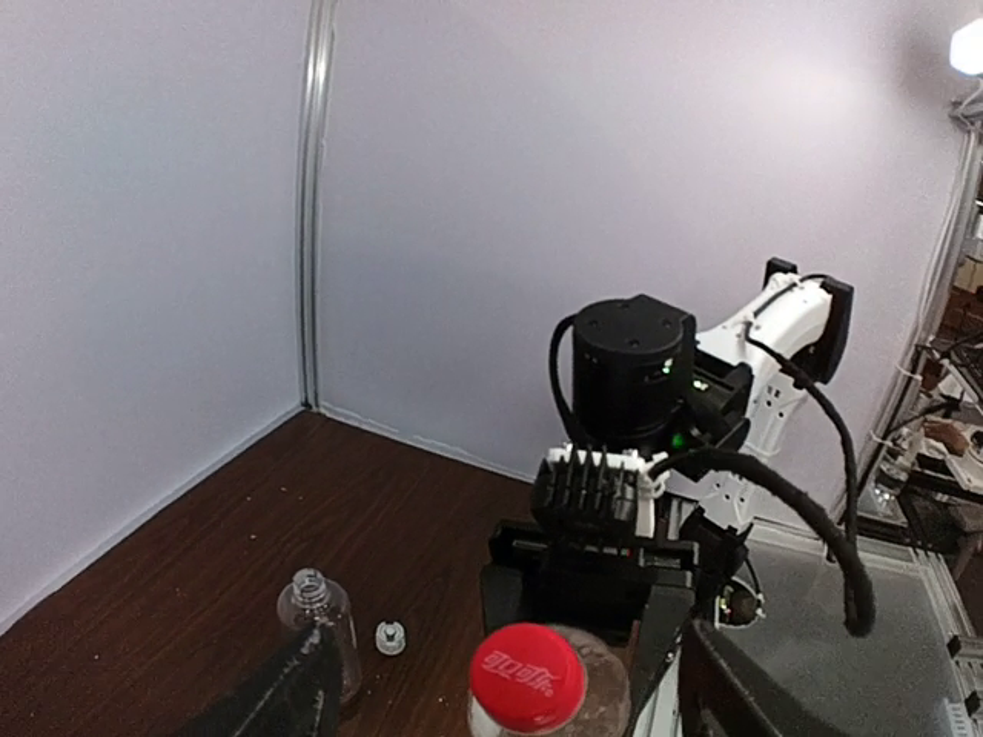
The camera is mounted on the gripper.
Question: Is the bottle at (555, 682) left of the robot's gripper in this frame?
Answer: no

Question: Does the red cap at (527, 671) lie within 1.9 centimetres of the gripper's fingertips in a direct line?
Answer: no

